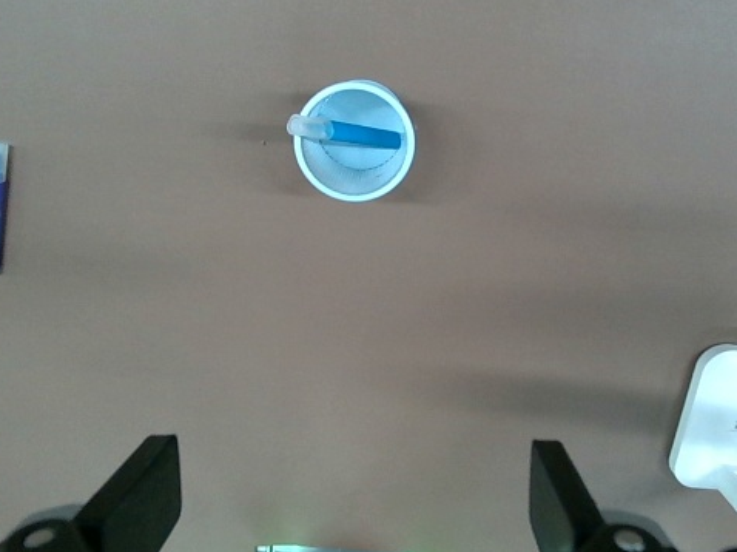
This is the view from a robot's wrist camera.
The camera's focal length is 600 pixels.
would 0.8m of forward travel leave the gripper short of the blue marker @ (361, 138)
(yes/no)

No

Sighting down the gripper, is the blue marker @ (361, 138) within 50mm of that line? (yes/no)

No

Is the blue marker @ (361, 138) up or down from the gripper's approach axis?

Up

